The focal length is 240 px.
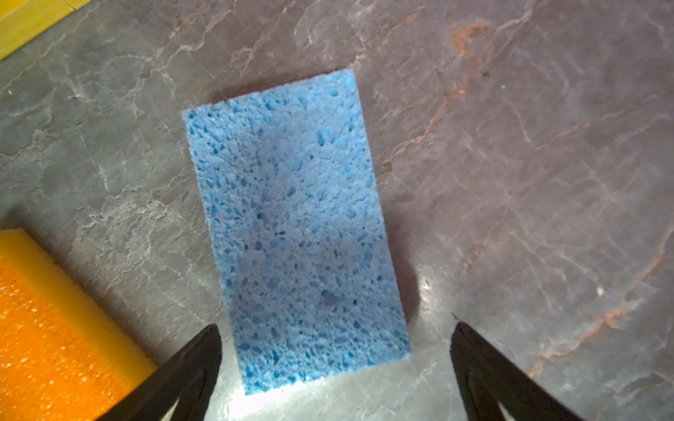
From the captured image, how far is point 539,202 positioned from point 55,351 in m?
0.231

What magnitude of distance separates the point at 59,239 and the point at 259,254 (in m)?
0.108

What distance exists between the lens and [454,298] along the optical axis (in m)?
0.119

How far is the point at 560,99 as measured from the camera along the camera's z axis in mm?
115

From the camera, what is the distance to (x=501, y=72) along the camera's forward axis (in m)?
0.115

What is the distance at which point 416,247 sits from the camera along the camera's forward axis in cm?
11.8

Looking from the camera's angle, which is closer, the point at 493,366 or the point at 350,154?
the point at 493,366

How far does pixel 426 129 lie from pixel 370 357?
103 millimetres

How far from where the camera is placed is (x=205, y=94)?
0.117m

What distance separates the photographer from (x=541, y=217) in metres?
0.117

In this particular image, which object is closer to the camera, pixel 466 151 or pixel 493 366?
pixel 493 366

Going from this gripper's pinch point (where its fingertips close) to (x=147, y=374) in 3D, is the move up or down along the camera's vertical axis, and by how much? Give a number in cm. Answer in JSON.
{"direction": "down", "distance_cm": 2.6}

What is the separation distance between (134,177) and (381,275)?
5.06 inches

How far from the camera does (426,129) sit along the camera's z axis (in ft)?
0.383

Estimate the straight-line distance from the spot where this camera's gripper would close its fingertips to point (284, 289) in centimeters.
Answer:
2.9

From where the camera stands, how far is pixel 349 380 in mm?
120

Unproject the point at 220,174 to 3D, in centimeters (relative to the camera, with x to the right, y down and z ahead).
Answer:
(-4.8, -1.3, 10.3)

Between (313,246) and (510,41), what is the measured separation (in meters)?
0.132

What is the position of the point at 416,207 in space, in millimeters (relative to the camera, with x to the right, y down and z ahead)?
(42, 1, 118)

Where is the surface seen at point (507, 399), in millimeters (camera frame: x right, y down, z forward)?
(49, 51, 67)

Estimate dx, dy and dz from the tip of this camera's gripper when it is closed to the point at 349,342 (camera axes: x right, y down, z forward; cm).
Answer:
(0.7, 0.6, 1.0)

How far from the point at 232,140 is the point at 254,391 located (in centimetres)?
10.4

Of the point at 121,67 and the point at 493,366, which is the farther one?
the point at 121,67

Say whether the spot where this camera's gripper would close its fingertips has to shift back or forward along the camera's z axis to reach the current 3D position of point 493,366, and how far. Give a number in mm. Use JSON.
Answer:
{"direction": "back", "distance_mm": 23}

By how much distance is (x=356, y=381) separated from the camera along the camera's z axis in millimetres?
120
